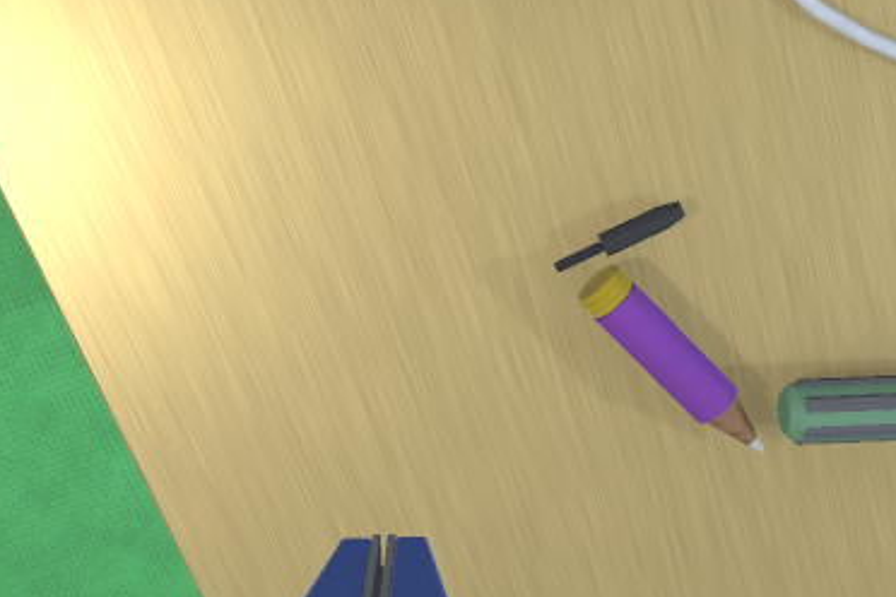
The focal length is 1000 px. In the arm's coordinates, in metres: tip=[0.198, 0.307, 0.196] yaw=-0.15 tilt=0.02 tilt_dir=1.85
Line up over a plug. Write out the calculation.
Plug: pixel (627, 234)
Going straight down, the gripper lands at: (443, 179)
Error right in the picture: about 0.064 m
Error up in the picture: about -0.019 m
Picture right, in the arm's axes = (cos(yaw), sin(yaw)) = (cos(-0.15), sin(-0.15)) = (0.989, -0.149)
Picture up, in the arm's axes = (-sin(yaw), cos(yaw)) = (0.149, 0.989)
Move = error right * picture right + error up * picture up = 0.064 * (0.989, -0.149) + (-0.019) * (0.149, 0.989) = (0.060, -0.028) m
New position = tip + move = (0.198, 0.307) + (0.060, -0.028) = (0.258, 0.279) m
Distance to move = sqrt(0.060^2 + (-0.028)^2) = 0.066 m
Lined up to begin with (within 0.02 m)? 0.066 >= 0.02, so no
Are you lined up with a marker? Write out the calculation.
Marker: pixel (665, 352)
Going straight down, the gripper lands at: (443, 179)
Error right in the picture: about 0.077 m
Error up in the picture: about -0.058 m
Picture right, in the arm's axes = (cos(yaw), sin(yaw)) = (cos(-0.15), sin(-0.15)) = (0.989, -0.149)
Picture up, in the arm's axes = (-sin(yaw), cos(yaw)) = (0.149, 0.989)
Move = error right * picture right + error up * picture up = 0.077 * (0.989, -0.149) + (-0.058) * (0.149, 0.989) = (0.068, -0.069) m
New position = tip + move = (0.198, 0.307) + (0.068, -0.069) = (0.266, 0.238) m
Distance to move = sqrt(0.068^2 + (-0.069)^2) = 0.097 m
Lined up (within 0.02 m)? 0.097 >= 0.02, so no
